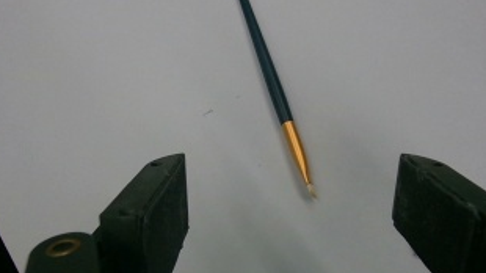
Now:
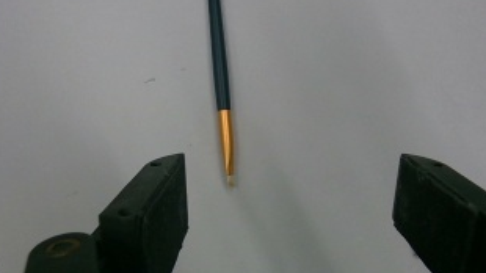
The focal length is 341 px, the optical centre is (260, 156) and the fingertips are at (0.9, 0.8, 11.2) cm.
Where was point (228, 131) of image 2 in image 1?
[297, 142]
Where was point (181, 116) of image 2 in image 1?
[244, 138]
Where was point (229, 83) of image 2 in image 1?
[286, 97]
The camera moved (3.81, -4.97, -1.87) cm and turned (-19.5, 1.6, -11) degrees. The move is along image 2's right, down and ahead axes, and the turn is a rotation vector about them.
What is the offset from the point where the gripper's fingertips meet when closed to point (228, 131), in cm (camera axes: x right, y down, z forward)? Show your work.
Match in image 1: (297, 142)
Lens distortion: small
With the camera's turn undone = (297, 142) rotated by (19.5, -1.6, 11) degrees = (304, 27)
Disparity in y = 27 - 131 = -104 px
Pixels from centre = 27 - 156 = -129 px
Depth = (focal length · move down - pixels from centre · move ahead) / disparity = (341 · (-4.97) - (-129) · (-1.87)) / (-104) = (-1694.77 - 241.23) / (-104) = -1936 / (-104) = 18.6 cm
Right of the camera = (x - centre x) · depth / focal length = (228 - 260) · 18.6 / 341 = -1.7 cm
Down from the camera = (y - centre y) · depth / focal length = (131 - 156) · 18.6 / 341 = -1.4 cm
Offset = (right, down, depth) - fingertips = (-1.7, -1.4, 18.6) - (0.9, 0.8, 11.2) = (-2.6, -2.2, 7.4) cm
Is that point where the fingertips would close? no
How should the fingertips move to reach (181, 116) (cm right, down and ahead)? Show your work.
Match in image 1: (244, 138)
Lens distortion: small
With the camera's turn undone = (244, 138) rotated by (19.5, -1.6, 11) degrees = (249, 11)
Disparity in y = 11 - 116 = -105 px
Pixels from centre = 11 - 156 = -145 px
Depth = (focal length · move down - pixels from centre · move ahead) / disparity = (341 · (-4.97) - (-145) · (-1.87)) / (-105) = (-1694.77 - 271.15) / (-105) = -1965.92 / (-105) = 18.7 cm
Right of the camera = (x - centre x) · depth / focal length = (181 - 260) · 18.7 / 341 = -4.3 cm
Down from the camera = (y - centre y) · depth / focal length = (116 - 156) · 18.7 / 341 = -2.2 cm
Offset = (right, down, depth) - fingertips = (-4.3, -2.2, 18.7) - (0.9, 0.8, 11.2) = (-5.2, -3.0, 7.5) cm
Is that point where the fingertips would close? no
